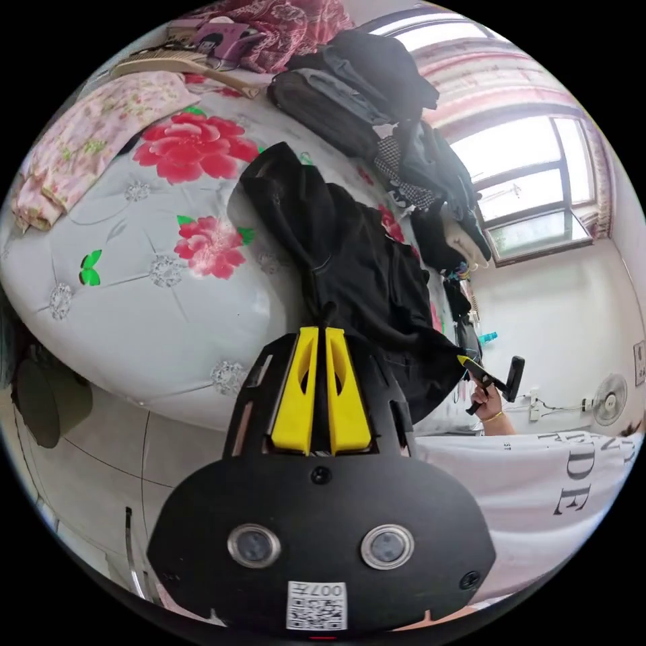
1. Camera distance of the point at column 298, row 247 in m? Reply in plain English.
Approximately 0.237 m.
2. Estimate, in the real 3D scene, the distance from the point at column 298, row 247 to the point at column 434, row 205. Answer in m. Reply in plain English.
Straight line: 0.635 m.
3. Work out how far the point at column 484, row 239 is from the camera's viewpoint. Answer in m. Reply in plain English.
Around 0.574 m.
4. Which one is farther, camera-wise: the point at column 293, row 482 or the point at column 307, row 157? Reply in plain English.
The point at column 307, row 157, it's more distant.
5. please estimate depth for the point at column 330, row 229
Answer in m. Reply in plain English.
I'd say 0.284 m.
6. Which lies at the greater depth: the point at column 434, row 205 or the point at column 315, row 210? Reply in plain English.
The point at column 434, row 205 is the more distant one.
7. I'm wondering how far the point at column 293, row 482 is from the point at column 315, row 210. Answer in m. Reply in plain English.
Estimated: 0.302 m.
